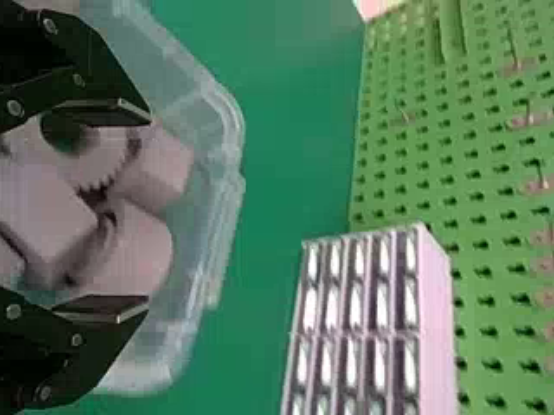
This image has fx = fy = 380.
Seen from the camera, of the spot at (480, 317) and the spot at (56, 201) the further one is the spot at (480, 317).
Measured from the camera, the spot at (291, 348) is 23.2 inches away.
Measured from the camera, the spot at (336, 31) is 38.7 inches away.
